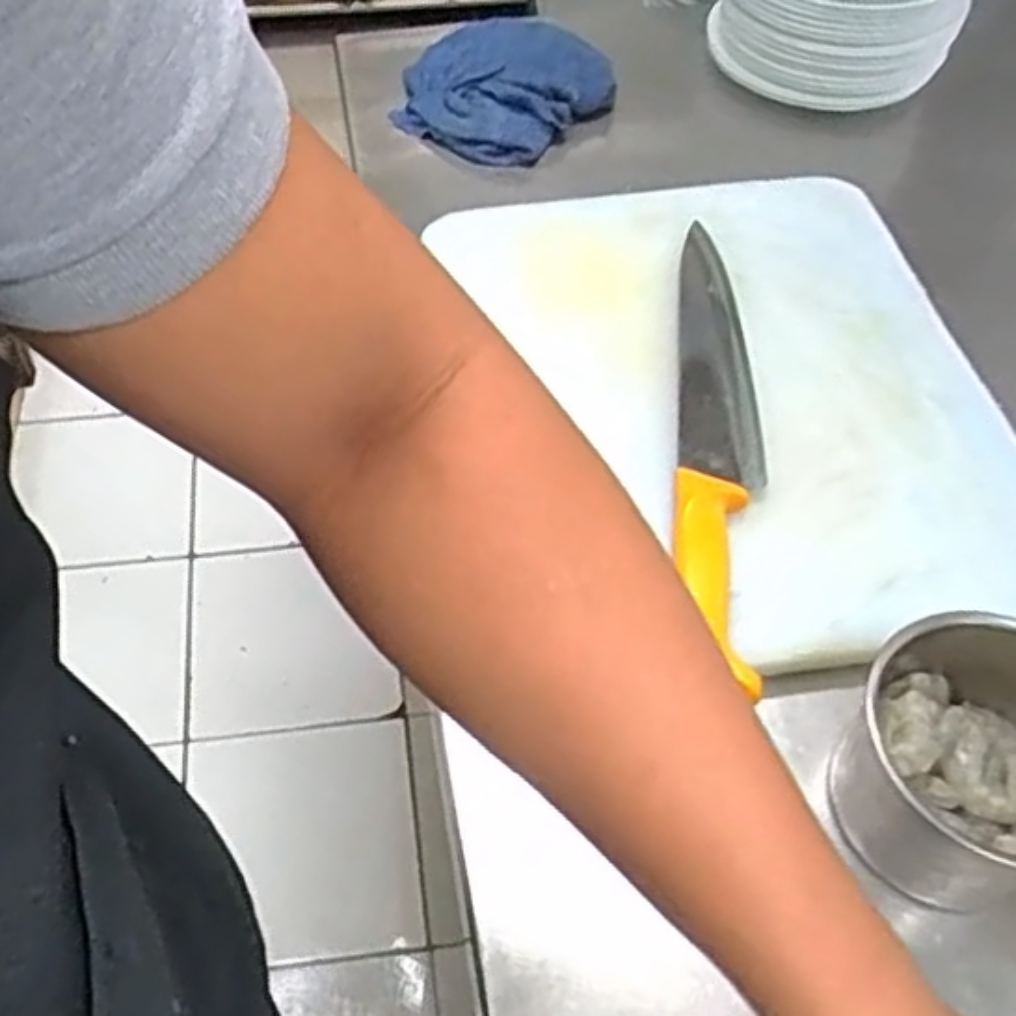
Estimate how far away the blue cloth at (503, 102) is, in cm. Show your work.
Endpoints: (390, 113), (610, 112)
Actual span ≈ 18.6 cm
Span in the image = sqrt((610 - 390)^2 + (113 - 112)^2) = 220 px
Focal length ≈ 1060 px
Depth = focal length * actual span / span in the image = 1060 * 18.6 / 220 = 89.6 cm
